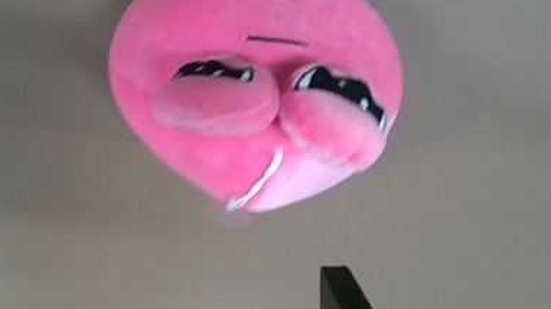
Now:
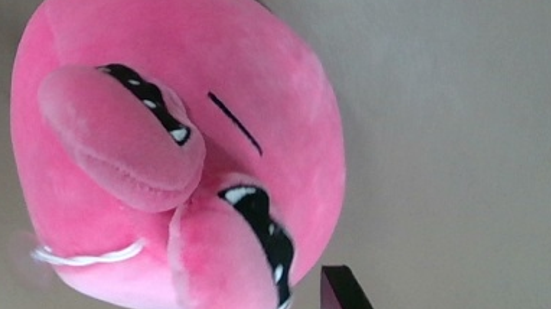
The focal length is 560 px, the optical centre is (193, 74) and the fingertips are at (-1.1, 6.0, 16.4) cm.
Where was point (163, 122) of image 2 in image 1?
[233, 76]
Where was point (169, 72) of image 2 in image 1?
[214, 45]
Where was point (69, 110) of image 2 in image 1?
[180, 110]
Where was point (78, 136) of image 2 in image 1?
[196, 119]
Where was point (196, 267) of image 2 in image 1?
[314, 135]
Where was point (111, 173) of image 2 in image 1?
[227, 124]
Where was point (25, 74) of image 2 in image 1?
[136, 114]
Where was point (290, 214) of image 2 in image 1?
[354, 65]
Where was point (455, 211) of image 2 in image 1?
out of view
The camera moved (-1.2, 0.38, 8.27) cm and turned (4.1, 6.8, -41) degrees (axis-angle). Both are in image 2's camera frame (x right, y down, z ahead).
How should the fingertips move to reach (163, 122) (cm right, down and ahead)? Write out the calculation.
Match in image 1: (233, 76)
Lens distortion: small
Corrected for the turn = (233, 76) rotated by (-4.1, -6.8, 41) degrees = (147, 116)
Shift in x = 147 - 163 = -16 px
Pixels from centre = 147 - 193 = -46 px
Depth = (focal length × move right - pixels from centre × move ahead) / shift = (560 × (-1.2) - (-46) × 8.27) / (-16) = (-672 - (-380.42)) / (-16) = -291.58 / (-16) = 18.2 cm
Right of the camera = (x - centre x) × depth / focal length = (163 - 193) × 18.2 / 560 = -1.0 cm
Down from the camera = (y - centre y) × depth / focal length = (122 - 74) × 18.2 / 560 = 1.6 cm
Offset = (right, down, depth) - fingertips = (-1.0, 1.6, 18.2) - (-1.1, 6.0, 16.4) = (0.1, -4.4, 1.8) cm
Would the fingertips close on that exact spot? no
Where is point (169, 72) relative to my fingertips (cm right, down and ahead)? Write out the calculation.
Match in image 1: (214, 45)
Lens distortion: small
Corrected for the turn = (214, 45) rotated by (-4.1, -6.8, 41) degrees = (153, 80)
Shift in x = 153 - 169 = -16 px
Pixels from centre = 153 - 193 = -40 px
Depth = (focal length × move right - pixels from centre × move ahead) / shift = (560 × (-1.2) - (-40) × 8.27) / (-16) = (-672 - (-330.8)) / (-16) = -341.2 / (-16) = 21.3 cm
Right of the camera = (x - centre x) × depth / focal length = (169 - 193) × 21.3 / 560 = -0.9 cm
Down from the camera = (y - centre y) × depth / focal length = (72 - 74) × 21.3 / 560 = -0.1 cm
Offset = (right, down, depth) - fingertips = (-0.9, -0.1, 21.3) - (-1.1, 6.0, 16.4) = (0.2, -6.1, 4.9) cm
Would the fingertips close on that exact spot? no
